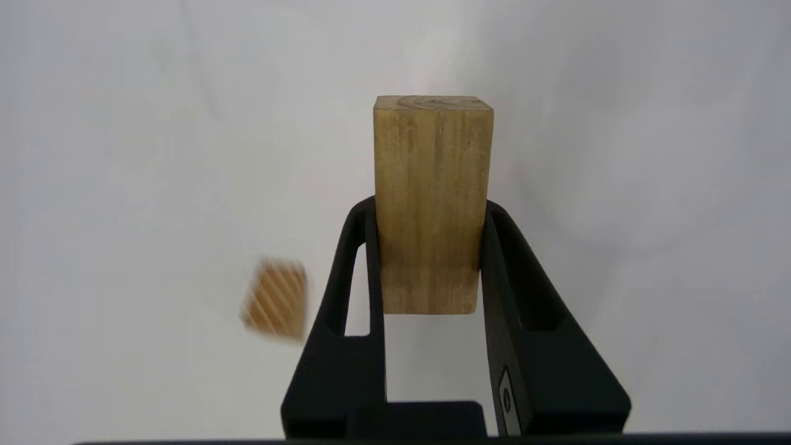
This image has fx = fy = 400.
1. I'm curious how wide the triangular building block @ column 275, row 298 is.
approximately 3.6 cm
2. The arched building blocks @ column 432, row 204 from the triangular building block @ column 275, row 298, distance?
approximately 14.8 cm
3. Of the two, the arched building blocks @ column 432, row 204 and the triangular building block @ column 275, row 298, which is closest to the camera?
the arched building blocks
